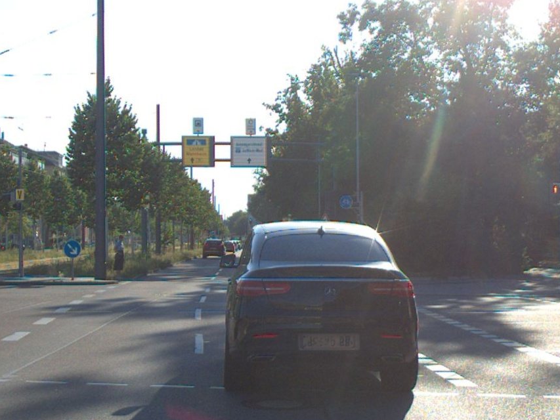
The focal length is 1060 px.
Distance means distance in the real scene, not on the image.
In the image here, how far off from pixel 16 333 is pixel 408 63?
47335mm

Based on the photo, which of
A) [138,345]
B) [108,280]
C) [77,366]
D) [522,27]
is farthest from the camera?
[522,27]

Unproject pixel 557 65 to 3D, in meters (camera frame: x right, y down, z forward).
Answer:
(16.28, -8.03, 62.15)

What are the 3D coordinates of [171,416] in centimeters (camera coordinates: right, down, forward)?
(-97, 175, 937)

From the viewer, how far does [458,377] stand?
1229cm

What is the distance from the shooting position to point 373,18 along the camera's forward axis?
207 ft

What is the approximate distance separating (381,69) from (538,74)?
30.7ft

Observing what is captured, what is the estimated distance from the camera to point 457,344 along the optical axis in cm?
1593

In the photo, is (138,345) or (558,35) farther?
(558,35)

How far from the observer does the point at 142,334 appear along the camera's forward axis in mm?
17346

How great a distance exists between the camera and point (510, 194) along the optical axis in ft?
184

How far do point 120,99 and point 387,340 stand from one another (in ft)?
122

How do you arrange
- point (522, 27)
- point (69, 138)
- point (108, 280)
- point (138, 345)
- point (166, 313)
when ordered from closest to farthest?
point (138, 345), point (166, 313), point (108, 280), point (69, 138), point (522, 27)

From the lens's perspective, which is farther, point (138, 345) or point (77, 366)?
point (138, 345)

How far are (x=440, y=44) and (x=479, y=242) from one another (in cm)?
1973

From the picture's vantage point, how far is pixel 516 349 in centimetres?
1521

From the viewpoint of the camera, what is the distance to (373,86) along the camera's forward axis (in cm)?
5723

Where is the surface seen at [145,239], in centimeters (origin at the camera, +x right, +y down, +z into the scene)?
(-774, 165, 6101)

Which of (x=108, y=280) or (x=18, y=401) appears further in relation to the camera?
(x=108, y=280)

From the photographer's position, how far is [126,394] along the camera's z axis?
10752 millimetres

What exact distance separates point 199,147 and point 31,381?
4971cm

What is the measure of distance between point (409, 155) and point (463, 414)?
42056mm

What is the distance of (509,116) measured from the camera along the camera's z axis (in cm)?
5779
